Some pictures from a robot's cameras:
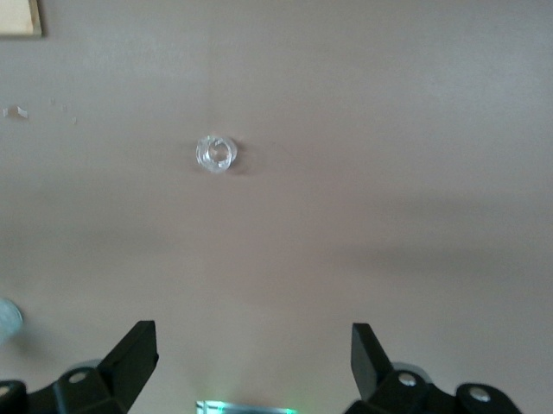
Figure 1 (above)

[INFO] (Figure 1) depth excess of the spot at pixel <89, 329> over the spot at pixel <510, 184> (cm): 11.1
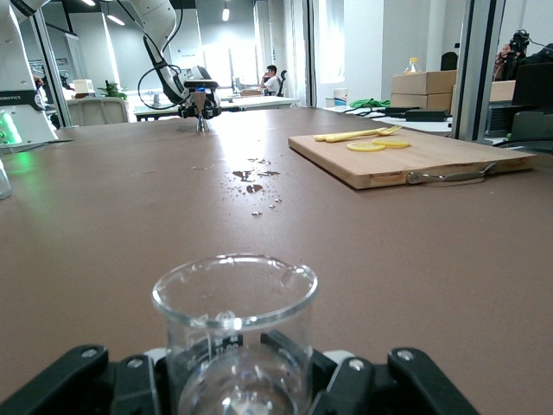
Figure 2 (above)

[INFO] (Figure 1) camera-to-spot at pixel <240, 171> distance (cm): 51.6
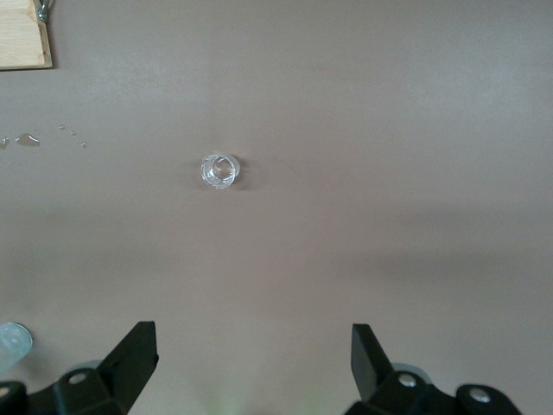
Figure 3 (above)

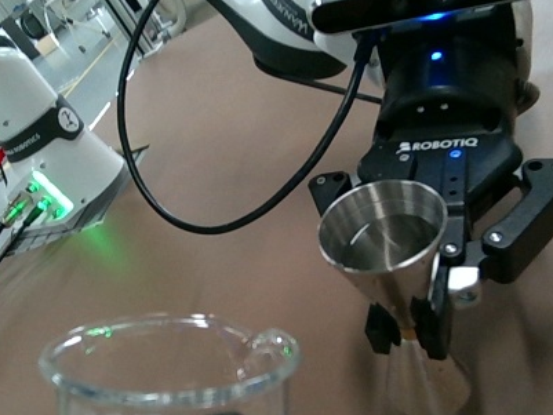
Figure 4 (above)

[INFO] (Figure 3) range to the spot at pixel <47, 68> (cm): 50.5
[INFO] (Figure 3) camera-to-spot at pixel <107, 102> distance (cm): 51.3
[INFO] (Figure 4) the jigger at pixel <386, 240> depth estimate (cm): 24.1
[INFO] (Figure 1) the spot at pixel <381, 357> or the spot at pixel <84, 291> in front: spot at pixel <381, 357>
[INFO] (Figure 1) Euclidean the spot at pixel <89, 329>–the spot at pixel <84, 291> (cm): 8.0
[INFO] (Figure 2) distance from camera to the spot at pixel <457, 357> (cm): 14.4
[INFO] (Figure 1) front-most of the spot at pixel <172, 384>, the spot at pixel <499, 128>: spot at pixel <499, 128>
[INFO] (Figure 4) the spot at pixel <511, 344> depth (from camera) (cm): 32.7
